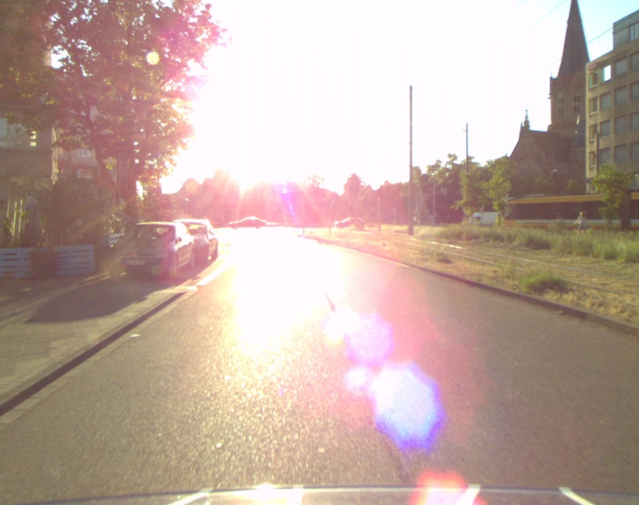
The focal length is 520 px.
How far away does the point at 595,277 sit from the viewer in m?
13.0

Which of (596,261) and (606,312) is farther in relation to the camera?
(596,261)

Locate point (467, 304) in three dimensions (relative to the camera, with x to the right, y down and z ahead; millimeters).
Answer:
(2610, 911, 9484)

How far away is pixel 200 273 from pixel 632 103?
6425 centimetres

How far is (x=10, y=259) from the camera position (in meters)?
13.6

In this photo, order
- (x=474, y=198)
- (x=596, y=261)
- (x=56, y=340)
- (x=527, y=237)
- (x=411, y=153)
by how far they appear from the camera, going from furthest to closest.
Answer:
(x=411, y=153) > (x=474, y=198) > (x=527, y=237) > (x=596, y=261) > (x=56, y=340)

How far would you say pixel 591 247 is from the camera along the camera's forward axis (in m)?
18.7

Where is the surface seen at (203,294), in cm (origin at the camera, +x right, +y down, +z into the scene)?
(-262, 92, 1149)

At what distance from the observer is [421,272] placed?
14.1m

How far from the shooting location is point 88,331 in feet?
25.0

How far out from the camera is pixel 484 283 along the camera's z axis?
37.2 ft

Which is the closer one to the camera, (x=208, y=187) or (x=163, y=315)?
(x=163, y=315)

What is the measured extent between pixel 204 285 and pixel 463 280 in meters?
6.29

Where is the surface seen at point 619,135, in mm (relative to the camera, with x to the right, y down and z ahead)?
(36498, -14461, 64672)

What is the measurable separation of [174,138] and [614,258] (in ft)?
53.4

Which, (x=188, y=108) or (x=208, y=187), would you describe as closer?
(x=188, y=108)

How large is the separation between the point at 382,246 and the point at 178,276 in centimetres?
1147

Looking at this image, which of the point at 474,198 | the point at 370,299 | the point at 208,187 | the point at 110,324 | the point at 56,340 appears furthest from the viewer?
the point at 208,187

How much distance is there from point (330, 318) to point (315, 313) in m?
0.53

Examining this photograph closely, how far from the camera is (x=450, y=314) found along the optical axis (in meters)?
8.70

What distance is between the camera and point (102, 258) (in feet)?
47.7

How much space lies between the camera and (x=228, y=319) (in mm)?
8750

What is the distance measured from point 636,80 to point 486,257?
5684cm
